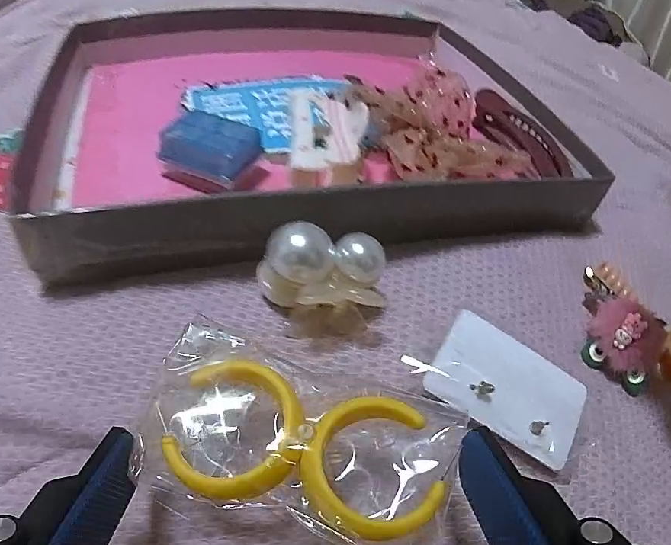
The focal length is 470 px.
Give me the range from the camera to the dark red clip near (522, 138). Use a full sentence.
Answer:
From the lens, the dark red clip near (522, 138) is about 27.4 cm away.
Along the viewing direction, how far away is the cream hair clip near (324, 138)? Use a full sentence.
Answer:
The camera is separated from the cream hair clip near (324, 138) by 21.4 cm.
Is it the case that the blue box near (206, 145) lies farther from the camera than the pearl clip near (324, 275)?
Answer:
yes
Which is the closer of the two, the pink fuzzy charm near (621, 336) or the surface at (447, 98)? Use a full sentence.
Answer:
Of the surface at (447, 98) and the pink fuzzy charm near (621, 336), the one nearer the lens is the pink fuzzy charm near (621, 336).
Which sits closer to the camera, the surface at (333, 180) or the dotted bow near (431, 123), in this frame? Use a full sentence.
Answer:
Checking the surface at (333, 180) against the dotted bow near (431, 123), the one with less depth is the surface at (333, 180).
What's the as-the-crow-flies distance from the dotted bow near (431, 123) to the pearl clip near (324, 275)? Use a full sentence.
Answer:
In the real scene, the dotted bow near (431, 123) and the pearl clip near (324, 275) are separated by 13.7 cm, point to point.
